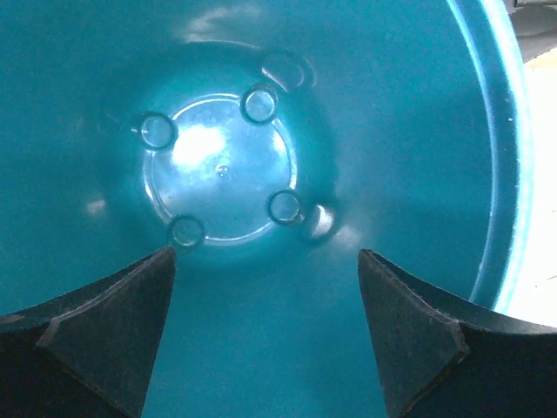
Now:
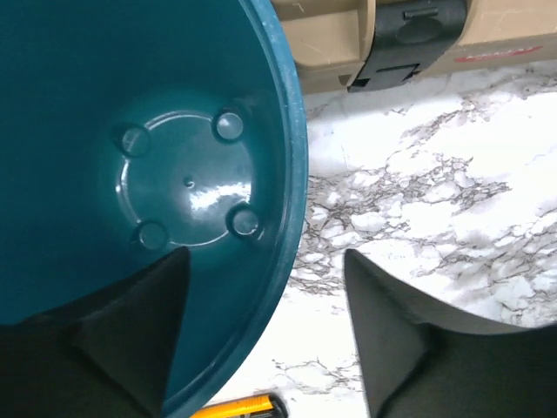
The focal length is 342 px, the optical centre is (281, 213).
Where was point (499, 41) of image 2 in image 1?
out of view
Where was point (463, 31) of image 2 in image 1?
out of view
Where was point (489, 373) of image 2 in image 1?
on the gripper
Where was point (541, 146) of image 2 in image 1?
out of view
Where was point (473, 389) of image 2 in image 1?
on the gripper
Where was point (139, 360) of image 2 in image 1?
on the gripper
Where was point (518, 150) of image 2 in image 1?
out of view
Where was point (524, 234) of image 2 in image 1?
out of view
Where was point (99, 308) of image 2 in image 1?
on the gripper
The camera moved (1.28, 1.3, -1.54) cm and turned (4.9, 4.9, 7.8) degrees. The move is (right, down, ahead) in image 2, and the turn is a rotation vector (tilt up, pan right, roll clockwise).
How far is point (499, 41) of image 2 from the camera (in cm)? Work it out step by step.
Same point in image 1: out of view, so can't triangulate
Depth ≈ 20.5 cm
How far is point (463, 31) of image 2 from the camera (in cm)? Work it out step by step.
Same point in image 1: out of view, so can't triangulate
Depth ≈ 19.2 cm
